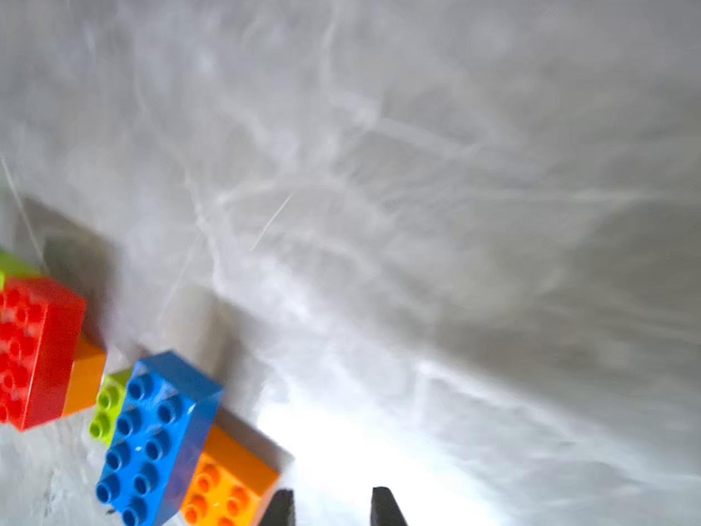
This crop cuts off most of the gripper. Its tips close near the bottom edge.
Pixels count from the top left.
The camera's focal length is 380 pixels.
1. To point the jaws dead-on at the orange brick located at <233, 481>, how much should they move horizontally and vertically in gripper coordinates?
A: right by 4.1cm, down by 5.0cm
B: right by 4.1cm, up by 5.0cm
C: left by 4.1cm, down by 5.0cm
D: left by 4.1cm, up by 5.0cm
C
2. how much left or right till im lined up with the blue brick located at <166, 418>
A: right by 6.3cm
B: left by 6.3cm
B
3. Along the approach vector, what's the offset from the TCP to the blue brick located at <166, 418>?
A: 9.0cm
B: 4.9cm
B
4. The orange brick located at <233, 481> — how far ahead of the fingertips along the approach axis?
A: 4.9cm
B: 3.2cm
A
